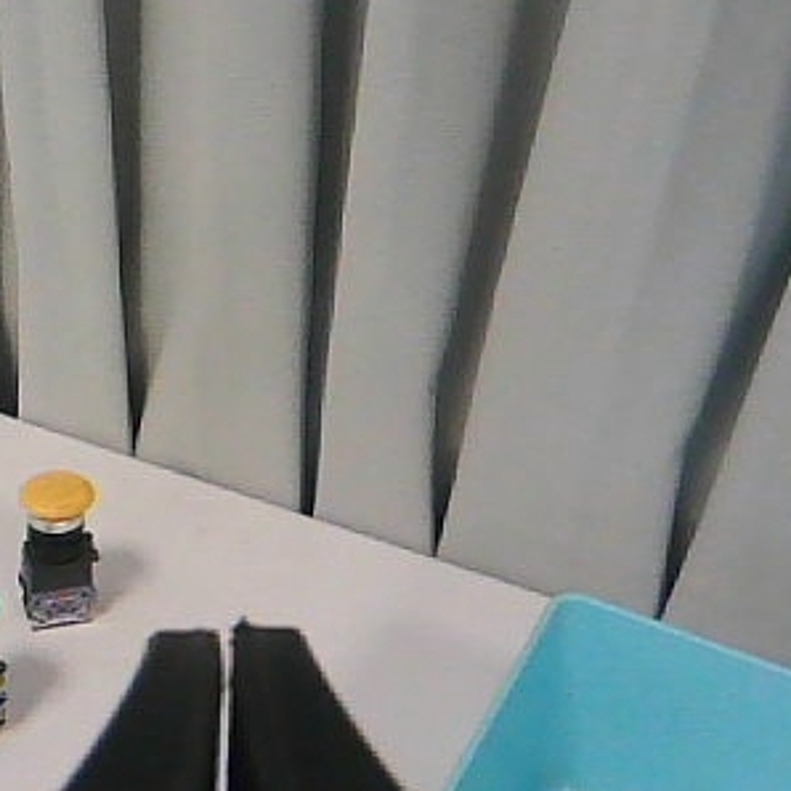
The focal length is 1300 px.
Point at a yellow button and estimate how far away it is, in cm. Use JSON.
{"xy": [59, 497], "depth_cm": 65.8}
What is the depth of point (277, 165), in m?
0.67
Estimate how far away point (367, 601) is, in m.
0.72
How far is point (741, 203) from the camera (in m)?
0.58
